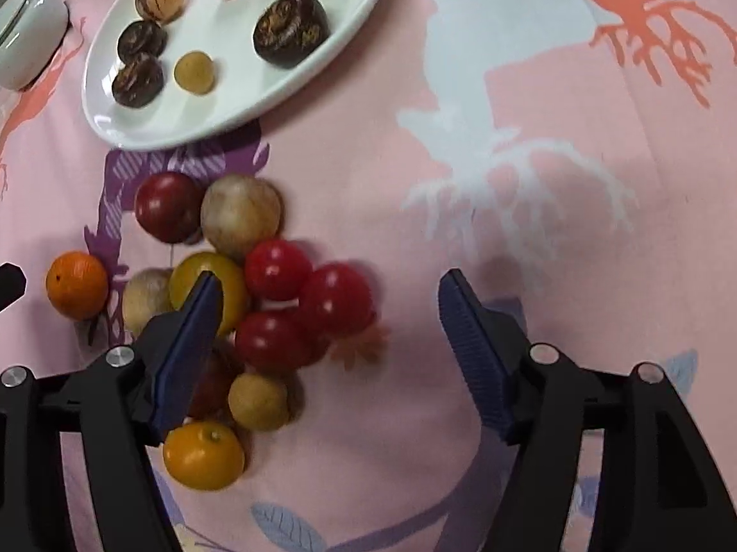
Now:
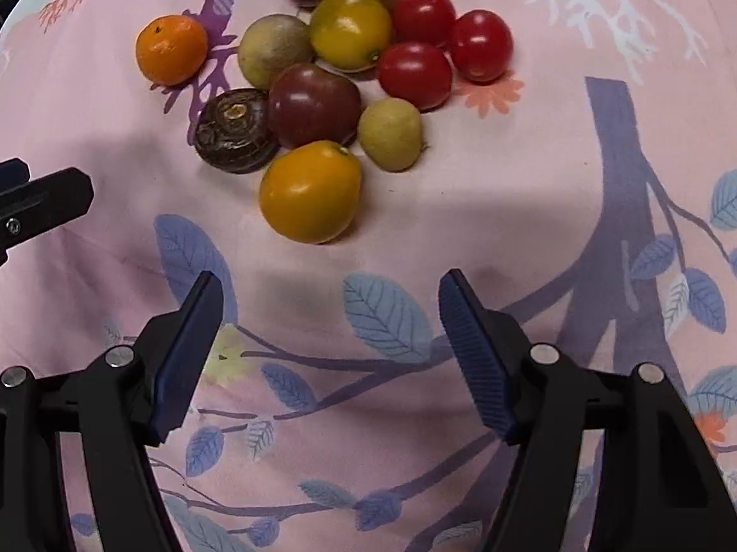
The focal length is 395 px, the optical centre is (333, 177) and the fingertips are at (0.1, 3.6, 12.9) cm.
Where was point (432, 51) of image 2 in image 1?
[281, 328]
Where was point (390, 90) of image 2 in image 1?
[253, 362]
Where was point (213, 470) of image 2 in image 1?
out of view
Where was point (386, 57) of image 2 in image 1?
[240, 333]
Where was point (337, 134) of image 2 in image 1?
[211, 406]
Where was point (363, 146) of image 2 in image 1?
[235, 419]
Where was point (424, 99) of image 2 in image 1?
[285, 369]
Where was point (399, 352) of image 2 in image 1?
out of view
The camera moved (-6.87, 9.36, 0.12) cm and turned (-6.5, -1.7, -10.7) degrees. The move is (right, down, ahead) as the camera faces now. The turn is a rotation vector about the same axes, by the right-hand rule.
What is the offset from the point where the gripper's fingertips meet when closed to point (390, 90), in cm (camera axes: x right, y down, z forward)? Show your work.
Match in image 1: (253, 362)
Lens distortion: too large to triangulate
Depth by eye: about 16.6 cm
Right of the camera = (x - centre x) * depth / focal length = (390 - 333) * 16.6 / 395 = 2.4 cm
Down from the camera = (y - centre y) * depth / focal length = (90 - 177) * 16.6 / 395 = -3.7 cm
Offset = (right, down, depth) - fingertips = (2.4, -3.7, 16.6) - (0.1, 3.6, 12.9) = (2.3, -7.3, 3.7) cm
Is that point where the fingertips would close? no
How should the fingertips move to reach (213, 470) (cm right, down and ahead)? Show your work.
Match in image 1: out of view, so can't triangulate
Depth by eye: about 13.6 cm
Right of the camera: about -5.4 cm
Down from the camera: about 13.3 cm
Offset = (right, down, depth) - fingertips = (-5.4, 13.3, 13.6) - (0.1, 3.6, 12.9) = (-5.5, 9.7, 0.7) cm
Is that point where the fingertips would close? no
